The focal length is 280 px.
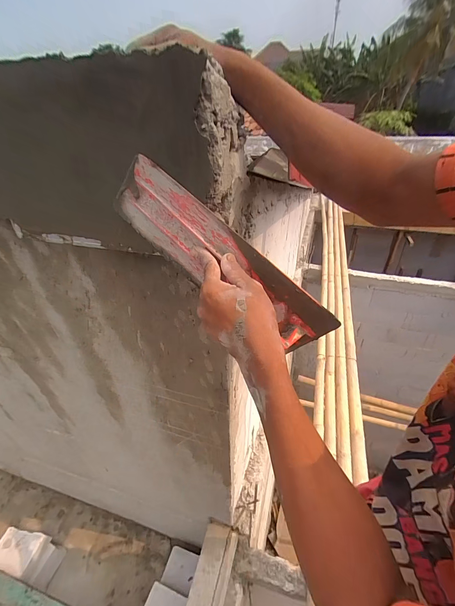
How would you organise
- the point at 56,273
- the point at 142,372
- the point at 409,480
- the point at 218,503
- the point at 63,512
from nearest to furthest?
the point at 409,480
the point at 56,273
the point at 142,372
the point at 218,503
the point at 63,512

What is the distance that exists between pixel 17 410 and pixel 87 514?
3.346ft

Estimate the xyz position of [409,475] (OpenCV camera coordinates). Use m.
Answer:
(0.194, 0.184, 0.301)

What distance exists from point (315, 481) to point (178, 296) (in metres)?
0.318

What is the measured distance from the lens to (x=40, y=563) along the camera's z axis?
53.97 inches

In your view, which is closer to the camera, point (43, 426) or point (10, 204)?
point (10, 204)

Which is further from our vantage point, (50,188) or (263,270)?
(50,188)

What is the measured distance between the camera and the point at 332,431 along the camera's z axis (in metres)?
1.431

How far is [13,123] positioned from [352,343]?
197.3 centimetres

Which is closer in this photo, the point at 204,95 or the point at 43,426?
the point at 204,95

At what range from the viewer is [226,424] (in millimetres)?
656

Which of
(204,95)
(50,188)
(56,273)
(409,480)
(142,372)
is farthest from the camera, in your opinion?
(142,372)

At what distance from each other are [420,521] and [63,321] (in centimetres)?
66.8

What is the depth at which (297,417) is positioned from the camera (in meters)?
0.244

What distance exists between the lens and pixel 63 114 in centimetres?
30.6

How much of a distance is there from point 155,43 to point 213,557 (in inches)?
55.45

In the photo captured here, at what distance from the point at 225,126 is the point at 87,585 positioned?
2.103 m

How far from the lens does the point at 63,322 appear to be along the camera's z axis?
62.3 centimetres

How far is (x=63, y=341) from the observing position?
0.672m

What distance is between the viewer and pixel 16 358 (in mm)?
822

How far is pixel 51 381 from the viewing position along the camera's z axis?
0.836m

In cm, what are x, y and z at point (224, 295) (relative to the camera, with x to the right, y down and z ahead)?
(-0.3, -0.8, 28.1)

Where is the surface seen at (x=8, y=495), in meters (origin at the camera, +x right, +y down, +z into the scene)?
(-1.408, 1.237, 1.819)
